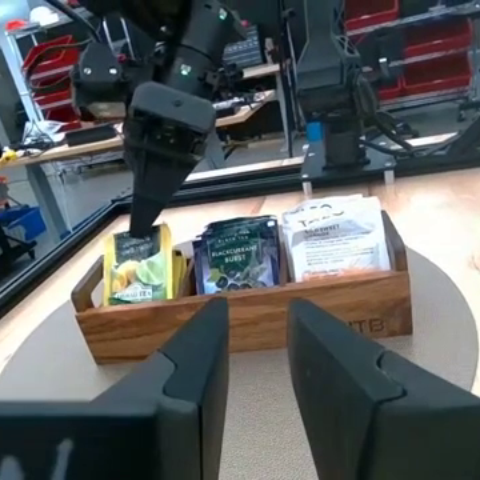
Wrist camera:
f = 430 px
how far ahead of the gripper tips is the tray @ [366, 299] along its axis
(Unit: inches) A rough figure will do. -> 6 in
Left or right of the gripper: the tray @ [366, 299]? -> right
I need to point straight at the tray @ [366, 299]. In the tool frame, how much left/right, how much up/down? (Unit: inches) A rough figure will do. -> right 3 in and down 3 in
